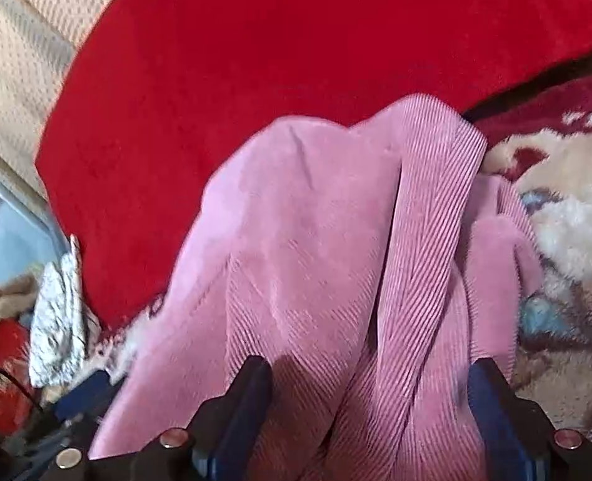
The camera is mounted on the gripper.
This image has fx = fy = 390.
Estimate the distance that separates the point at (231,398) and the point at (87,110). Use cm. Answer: Roughly 77.0 cm
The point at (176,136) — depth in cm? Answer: Roughly 52.2 cm
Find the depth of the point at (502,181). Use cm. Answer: Roughly 17.0 cm
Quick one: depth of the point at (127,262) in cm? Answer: Roughly 69.0 cm
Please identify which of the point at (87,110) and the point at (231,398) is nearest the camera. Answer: The point at (231,398)
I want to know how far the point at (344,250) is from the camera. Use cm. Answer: Roughly 14.2 cm
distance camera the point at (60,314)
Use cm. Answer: Roughly 79.9 cm
